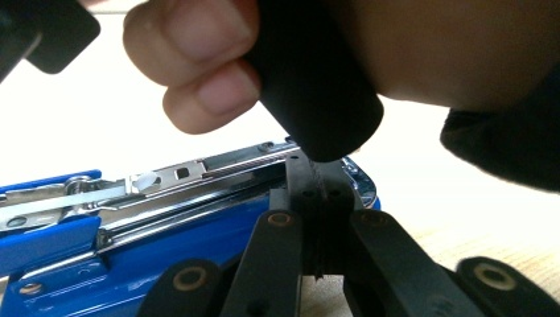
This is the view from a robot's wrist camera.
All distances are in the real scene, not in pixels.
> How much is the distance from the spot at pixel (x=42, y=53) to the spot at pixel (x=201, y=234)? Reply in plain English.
Approximately 58 mm.
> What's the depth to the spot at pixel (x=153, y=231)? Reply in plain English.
About 79 mm.
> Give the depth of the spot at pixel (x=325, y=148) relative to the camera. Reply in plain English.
71 mm, roughly.
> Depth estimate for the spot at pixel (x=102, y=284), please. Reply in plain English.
I'd say 74 mm.
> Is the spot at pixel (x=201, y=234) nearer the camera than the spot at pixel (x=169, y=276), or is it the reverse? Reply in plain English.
The closer one is the spot at pixel (x=169, y=276).
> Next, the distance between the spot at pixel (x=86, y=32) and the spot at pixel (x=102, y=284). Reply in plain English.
About 64 mm.
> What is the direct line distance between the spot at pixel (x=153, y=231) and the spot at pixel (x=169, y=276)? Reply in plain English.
About 29 mm, straight-line.
